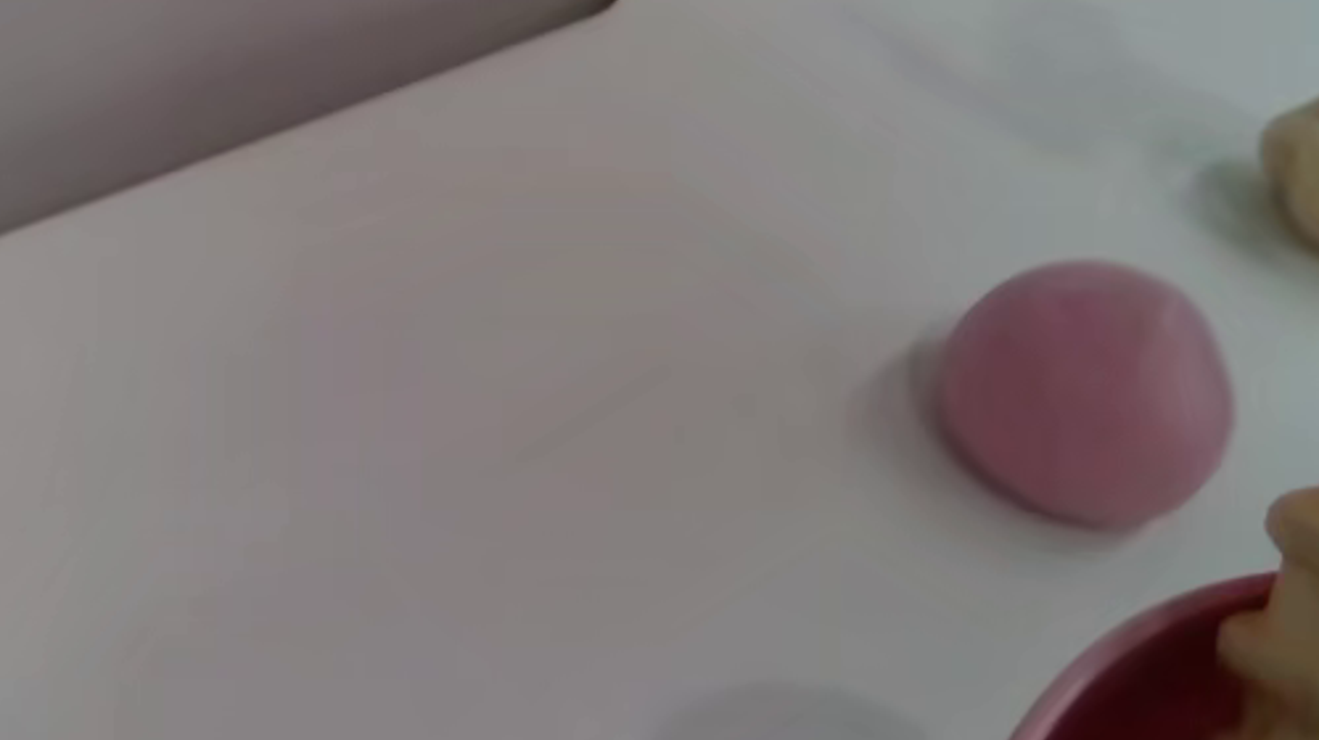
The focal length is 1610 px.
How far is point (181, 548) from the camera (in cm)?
31.3
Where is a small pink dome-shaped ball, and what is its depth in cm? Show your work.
Location: (1087, 384)
Edge pixels: (991, 293), (1191, 493)
Size in the image = sqrt((1191 - 991)^2 + (493 - 293)^2) = 283 px
Actual size ≈ 6.1 cm
Distance = focal length * actual size / size in the image = 1610 * 6.1 / 283 = 34.7 cm
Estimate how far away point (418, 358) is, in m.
0.36
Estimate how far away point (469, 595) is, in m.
0.32
